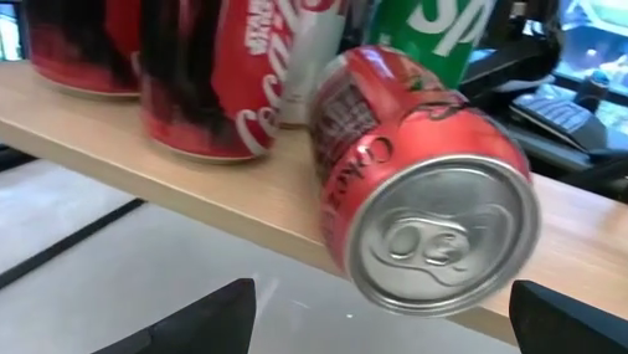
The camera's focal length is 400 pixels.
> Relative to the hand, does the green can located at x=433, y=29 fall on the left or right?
right
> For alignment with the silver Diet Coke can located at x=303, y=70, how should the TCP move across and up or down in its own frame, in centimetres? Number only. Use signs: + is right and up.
[-2.8, 6.2]
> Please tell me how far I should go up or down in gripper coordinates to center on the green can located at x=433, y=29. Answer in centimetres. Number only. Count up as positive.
8.2
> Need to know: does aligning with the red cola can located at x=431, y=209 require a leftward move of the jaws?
no
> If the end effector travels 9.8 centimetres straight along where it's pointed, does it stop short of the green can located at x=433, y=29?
yes
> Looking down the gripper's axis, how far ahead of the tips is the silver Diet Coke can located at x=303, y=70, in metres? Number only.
0.150
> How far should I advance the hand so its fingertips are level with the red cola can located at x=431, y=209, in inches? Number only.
0.4
